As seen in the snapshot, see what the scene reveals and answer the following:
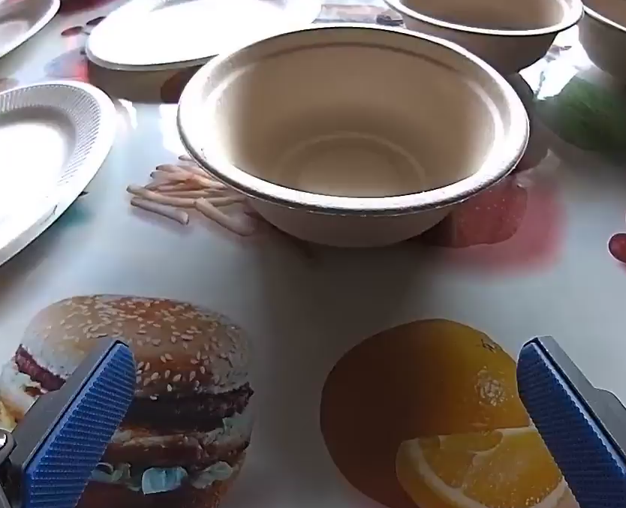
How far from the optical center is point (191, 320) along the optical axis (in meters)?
0.15

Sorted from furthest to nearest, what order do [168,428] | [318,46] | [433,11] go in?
[433,11]
[318,46]
[168,428]

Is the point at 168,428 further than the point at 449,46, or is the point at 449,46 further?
the point at 449,46

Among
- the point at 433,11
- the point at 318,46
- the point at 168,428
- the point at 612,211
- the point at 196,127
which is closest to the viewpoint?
the point at 168,428

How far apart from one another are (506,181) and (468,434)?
11.4 cm

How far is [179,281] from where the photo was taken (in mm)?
157

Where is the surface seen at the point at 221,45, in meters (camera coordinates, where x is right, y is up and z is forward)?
(-0.062, 0.139, 0.285)

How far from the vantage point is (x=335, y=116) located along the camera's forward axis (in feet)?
0.69

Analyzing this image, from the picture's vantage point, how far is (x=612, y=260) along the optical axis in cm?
15.5

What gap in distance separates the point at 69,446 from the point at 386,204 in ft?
0.33

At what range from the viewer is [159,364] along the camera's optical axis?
0.14 meters

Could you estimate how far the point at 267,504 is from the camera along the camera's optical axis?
11.3cm

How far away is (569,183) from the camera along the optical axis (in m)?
0.18

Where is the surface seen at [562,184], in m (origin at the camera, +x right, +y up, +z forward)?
(0.112, 0.029, 0.185)

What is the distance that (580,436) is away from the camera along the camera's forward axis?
0.08m

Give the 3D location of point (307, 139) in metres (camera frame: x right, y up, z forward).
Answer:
(-0.003, 0.051, 0.204)

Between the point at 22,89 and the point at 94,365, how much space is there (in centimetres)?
24.4

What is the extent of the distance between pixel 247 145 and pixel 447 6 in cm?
21.3

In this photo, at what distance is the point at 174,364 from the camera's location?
13.8 cm

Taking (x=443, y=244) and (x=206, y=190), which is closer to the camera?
(x=443, y=244)

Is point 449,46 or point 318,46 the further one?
point 318,46

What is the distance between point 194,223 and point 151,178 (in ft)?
0.12

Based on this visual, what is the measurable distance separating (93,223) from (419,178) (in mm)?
136
